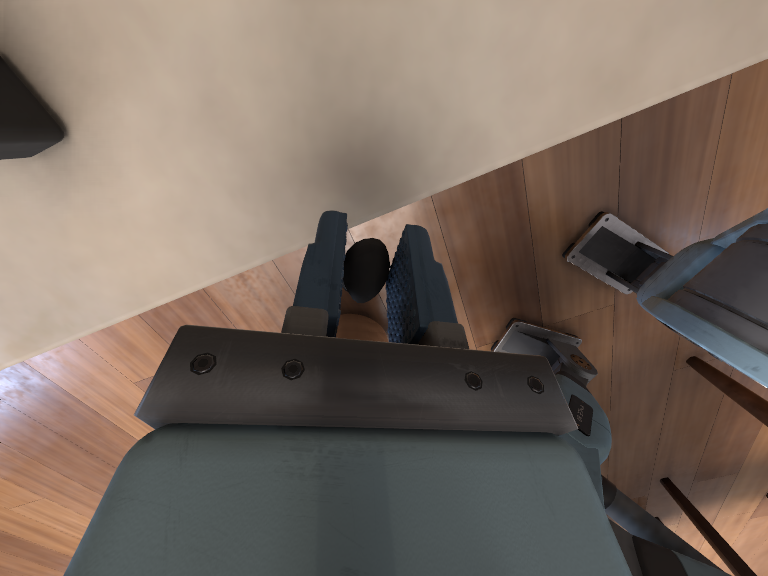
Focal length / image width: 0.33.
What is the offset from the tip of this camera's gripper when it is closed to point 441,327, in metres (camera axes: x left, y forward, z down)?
(-0.024, -0.046, 0.029)

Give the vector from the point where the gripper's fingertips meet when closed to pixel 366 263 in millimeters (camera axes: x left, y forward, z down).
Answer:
(1, -7, 7)

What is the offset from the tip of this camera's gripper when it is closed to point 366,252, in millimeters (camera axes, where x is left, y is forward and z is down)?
(1, -9, 2)

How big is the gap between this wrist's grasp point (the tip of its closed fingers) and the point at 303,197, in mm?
66

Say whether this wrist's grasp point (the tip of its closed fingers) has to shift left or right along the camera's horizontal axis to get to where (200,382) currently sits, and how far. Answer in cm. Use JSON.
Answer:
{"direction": "left", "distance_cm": 2.9}

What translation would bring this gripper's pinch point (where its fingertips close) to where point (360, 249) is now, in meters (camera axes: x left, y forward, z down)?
(0.003, -0.011, 0.001)

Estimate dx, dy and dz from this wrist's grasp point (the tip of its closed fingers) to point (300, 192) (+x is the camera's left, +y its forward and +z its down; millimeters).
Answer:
(42, 34, -39)

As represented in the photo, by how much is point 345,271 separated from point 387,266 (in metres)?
0.02

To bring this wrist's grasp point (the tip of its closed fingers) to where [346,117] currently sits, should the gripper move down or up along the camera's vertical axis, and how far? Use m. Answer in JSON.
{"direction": "up", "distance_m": 0.073}

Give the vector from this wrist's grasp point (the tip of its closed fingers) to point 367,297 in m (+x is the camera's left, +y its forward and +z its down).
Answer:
(0.001, 0.003, 0.022)

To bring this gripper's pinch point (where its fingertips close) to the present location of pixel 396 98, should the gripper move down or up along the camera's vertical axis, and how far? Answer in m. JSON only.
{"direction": "up", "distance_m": 0.081}

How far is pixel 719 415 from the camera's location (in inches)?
40.12

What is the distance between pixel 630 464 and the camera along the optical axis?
1.16 metres

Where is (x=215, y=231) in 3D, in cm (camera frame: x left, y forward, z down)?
(10.5, 17.3, -3.5)

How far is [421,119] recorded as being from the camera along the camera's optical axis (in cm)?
14.9

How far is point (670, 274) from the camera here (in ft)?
1.18

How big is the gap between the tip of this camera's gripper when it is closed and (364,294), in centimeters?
2.1

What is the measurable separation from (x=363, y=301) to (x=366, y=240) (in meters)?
0.03

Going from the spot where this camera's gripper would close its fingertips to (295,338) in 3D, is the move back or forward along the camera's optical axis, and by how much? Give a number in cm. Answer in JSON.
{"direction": "back", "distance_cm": 6.5}

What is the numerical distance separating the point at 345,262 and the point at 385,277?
23 millimetres
